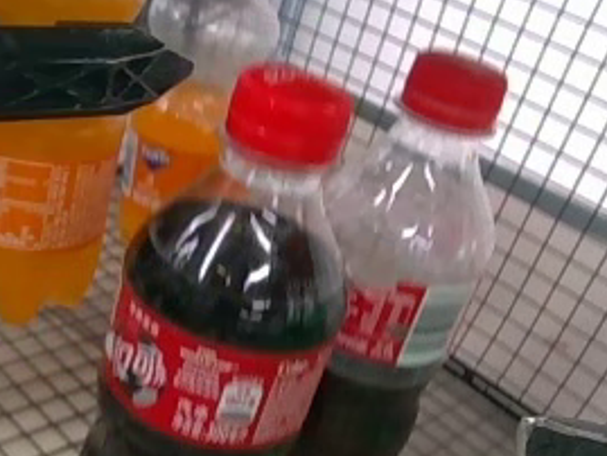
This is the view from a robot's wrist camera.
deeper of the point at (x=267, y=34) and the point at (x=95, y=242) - The point at (x=267, y=34)
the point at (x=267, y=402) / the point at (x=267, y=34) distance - 21 centimeters
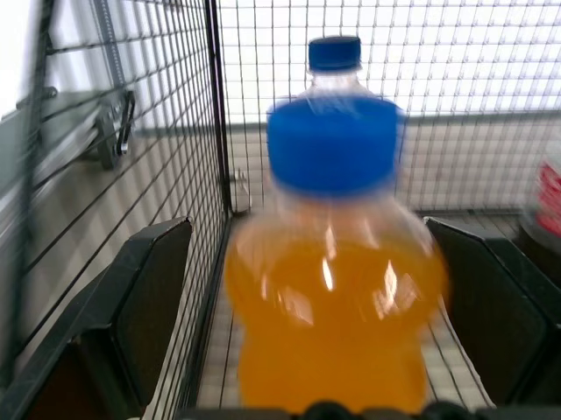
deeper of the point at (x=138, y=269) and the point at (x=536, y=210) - The point at (x=536, y=210)
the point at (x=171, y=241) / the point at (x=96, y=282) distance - 2 centimeters
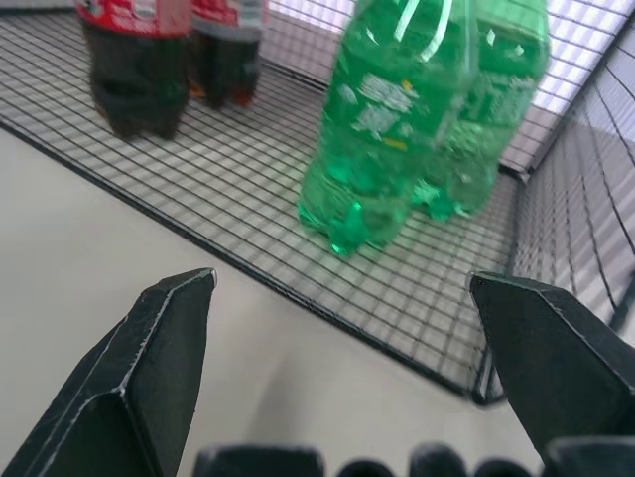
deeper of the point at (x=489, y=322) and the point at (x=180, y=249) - The point at (x=180, y=249)
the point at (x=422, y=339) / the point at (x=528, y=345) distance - 11 centimeters
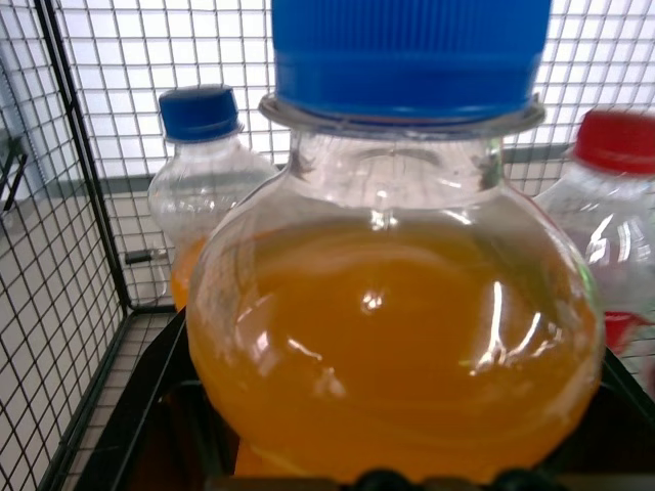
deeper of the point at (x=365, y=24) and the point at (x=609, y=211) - The point at (x=609, y=211)
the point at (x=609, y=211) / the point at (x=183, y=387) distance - 15 centimeters
